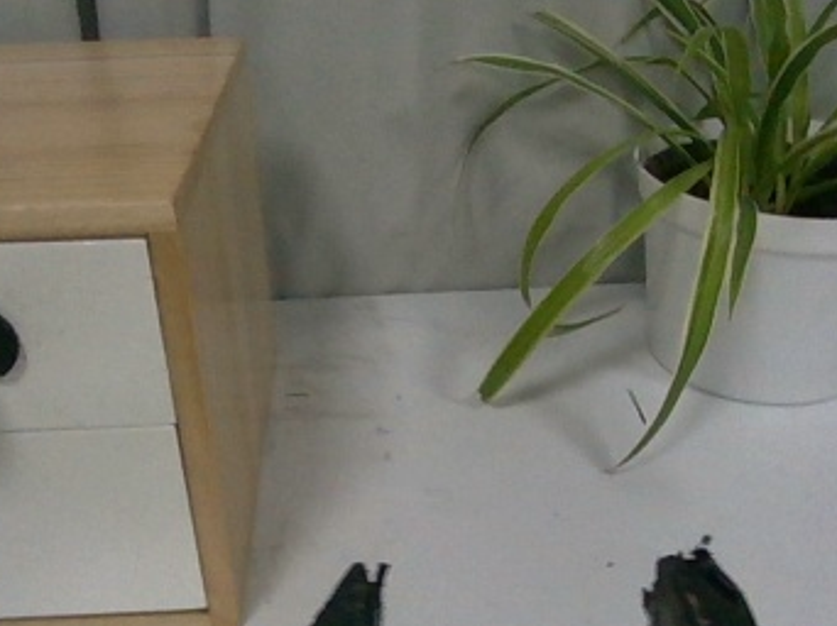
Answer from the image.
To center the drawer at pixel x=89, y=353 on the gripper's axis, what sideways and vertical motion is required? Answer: Left by 4.7 inches and down by 4.1 inches
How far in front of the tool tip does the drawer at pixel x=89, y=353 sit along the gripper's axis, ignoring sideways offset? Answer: 9.1 inches
